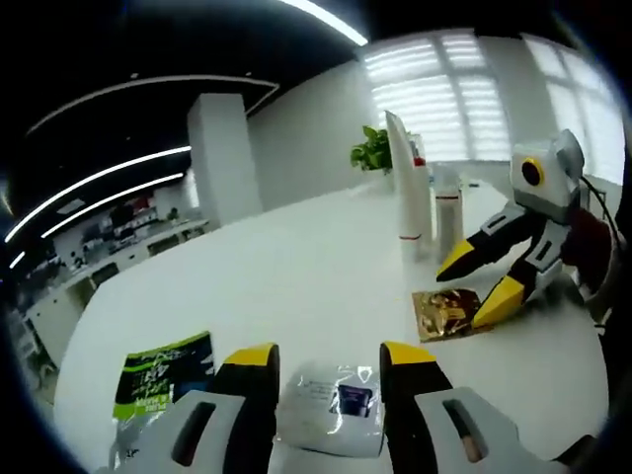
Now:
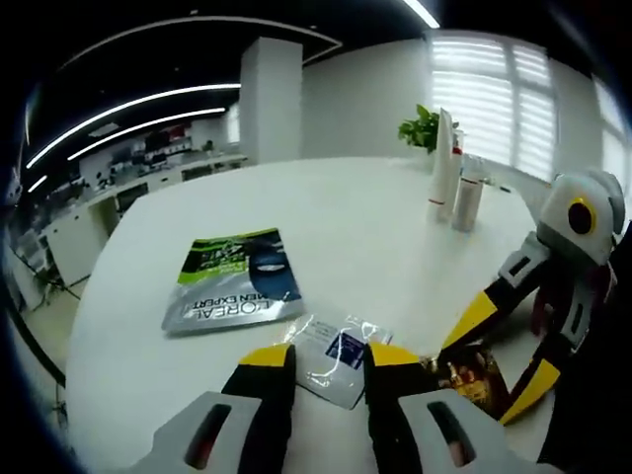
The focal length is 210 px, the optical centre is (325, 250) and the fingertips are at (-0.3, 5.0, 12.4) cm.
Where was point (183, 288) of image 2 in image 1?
[120, 424]
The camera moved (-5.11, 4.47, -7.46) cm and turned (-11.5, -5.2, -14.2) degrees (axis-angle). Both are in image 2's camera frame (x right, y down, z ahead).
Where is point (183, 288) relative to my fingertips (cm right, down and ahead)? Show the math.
Match in image 1: (120, 424)
Lens distortion: too large to triangulate
Estimated depth ≈ 16.1 cm
Right of the camera ≈ -13.3 cm
Down from the camera ≈ 3.6 cm
Offset = (right, down, depth) − fingertips = (-13.3, 3.6, 16.1) − (-0.3, 5.0, 12.4) = (-13.0, -1.4, 3.7) cm
Would closing now pinch that exact spot? no
